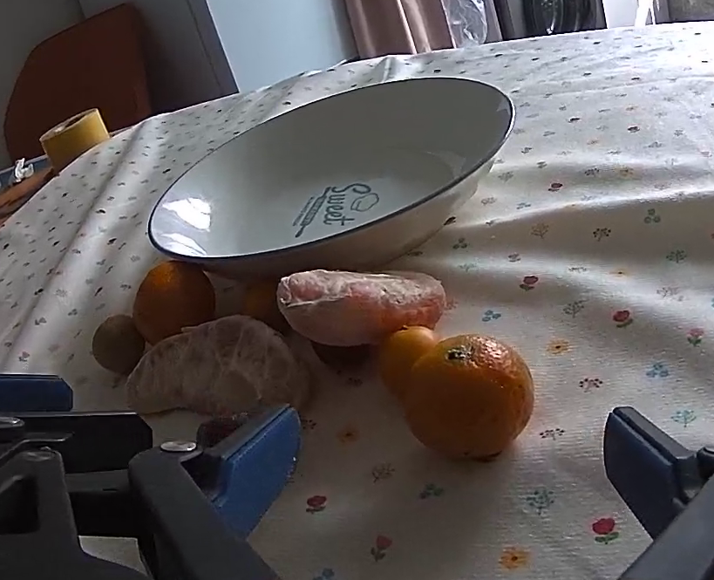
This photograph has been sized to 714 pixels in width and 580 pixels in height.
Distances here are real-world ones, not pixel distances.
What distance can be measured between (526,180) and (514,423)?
0.579ft

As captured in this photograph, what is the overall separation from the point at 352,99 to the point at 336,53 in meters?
0.97

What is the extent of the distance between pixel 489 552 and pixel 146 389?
0.16 metres

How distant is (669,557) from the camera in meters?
0.06

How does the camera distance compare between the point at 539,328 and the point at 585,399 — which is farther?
the point at 539,328

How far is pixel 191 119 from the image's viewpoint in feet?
2.22

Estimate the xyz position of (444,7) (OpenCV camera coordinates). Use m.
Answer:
(0.184, -0.638, 1.364)

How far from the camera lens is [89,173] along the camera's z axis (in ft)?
2.02

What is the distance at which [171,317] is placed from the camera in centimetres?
27.7

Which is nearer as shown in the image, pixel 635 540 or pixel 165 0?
pixel 635 540

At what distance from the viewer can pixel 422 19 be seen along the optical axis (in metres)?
1.36

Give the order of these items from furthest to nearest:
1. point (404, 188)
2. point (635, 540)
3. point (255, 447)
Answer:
point (404, 188)
point (635, 540)
point (255, 447)

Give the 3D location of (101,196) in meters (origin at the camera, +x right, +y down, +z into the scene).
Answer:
(-0.210, -0.073, 0.499)

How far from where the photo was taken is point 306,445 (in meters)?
0.22

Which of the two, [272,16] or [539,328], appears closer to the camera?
[539,328]

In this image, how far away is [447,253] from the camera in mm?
292

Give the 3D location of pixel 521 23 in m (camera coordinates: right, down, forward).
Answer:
(0.450, -0.754, 1.682)

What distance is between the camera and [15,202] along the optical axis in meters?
0.68

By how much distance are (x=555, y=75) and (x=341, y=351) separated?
12.34 inches

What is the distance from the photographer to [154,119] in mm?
718

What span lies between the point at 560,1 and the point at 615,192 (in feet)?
5.86

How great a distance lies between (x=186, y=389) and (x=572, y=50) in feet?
1.36

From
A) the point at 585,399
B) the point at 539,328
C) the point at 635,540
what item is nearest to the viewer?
the point at 635,540
